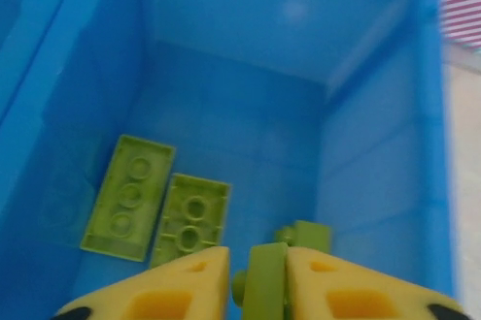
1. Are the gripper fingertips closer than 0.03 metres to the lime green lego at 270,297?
yes
